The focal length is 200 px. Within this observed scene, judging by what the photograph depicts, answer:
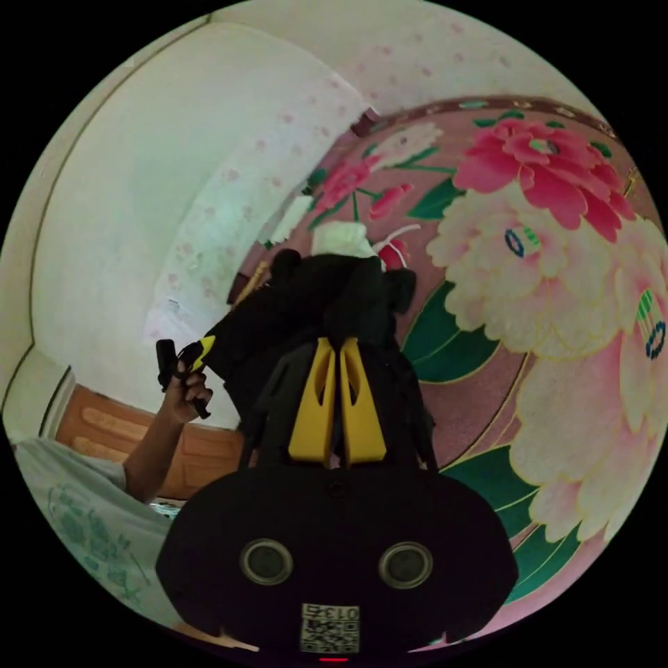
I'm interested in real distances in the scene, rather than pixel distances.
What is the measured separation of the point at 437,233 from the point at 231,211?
1.34 m

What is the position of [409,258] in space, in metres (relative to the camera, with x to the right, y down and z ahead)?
(0.159, -0.180, 0.389)

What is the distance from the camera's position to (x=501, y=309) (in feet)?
0.76

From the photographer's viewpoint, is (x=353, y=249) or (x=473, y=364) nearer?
(x=473, y=364)

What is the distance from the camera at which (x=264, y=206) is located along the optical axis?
1134mm

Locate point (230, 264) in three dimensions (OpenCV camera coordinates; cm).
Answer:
(-77.3, -56.3, 125.3)

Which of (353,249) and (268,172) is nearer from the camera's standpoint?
(353,249)

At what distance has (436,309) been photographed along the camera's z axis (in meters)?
0.31

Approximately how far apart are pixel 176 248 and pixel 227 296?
0.54m

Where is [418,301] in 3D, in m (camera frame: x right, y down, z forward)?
(0.152, -0.073, 0.342)

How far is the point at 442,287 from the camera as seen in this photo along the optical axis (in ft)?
1.04

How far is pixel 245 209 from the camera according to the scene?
1090 millimetres

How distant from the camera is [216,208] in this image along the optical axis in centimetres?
100.1

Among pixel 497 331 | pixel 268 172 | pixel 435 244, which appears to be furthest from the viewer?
pixel 268 172

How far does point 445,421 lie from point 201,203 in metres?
1.63

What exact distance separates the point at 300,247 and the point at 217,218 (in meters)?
0.79

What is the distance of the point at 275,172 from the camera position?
102.5 centimetres

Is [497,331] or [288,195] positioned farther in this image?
[288,195]

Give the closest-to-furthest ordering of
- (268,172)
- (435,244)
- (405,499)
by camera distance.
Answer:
(405,499) → (435,244) → (268,172)

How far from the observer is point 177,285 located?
1134 mm

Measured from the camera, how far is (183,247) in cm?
102.8

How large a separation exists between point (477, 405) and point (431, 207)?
45.0 centimetres

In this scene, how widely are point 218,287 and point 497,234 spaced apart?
5.233 ft
